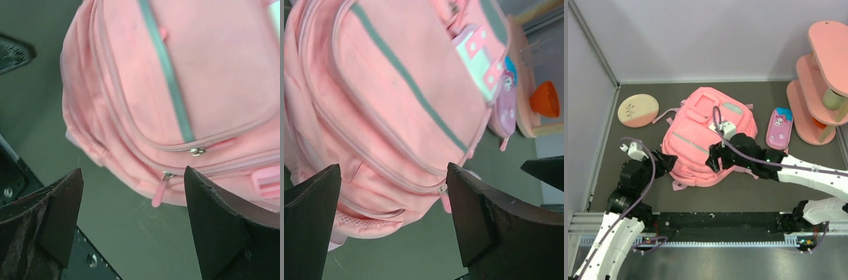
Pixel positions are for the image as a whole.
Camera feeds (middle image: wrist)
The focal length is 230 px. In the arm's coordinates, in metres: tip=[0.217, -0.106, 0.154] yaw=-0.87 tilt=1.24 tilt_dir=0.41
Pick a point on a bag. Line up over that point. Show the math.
Bag: at (394, 87)
Where the gripper would land: (311, 182)
Offset right in the picture ≈ 0.035 m
Offset up in the picture ≈ 0.087 m
Picture right, in the arm's axes = (cos(yaw), sin(yaw)) = (cos(-0.87), sin(-0.87)) = (0.645, -0.764)
Picture up, in the arm's axes = (-sin(yaw), cos(yaw)) = (0.764, 0.645)
Move = offset right × picture right + offset up × picture up = 0.035 × (0.645, -0.764) + 0.087 × (0.764, 0.645) = (0.089, 0.029) m
Goal = tip + move = (0.217, -0.106) + (0.089, 0.029) = (0.306, -0.077) m
Length of the move = √(0.089² + 0.029²) = 0.094 m
Lined up before moving (within 0.02 m)? 0.094 ≥ 0.02, so no
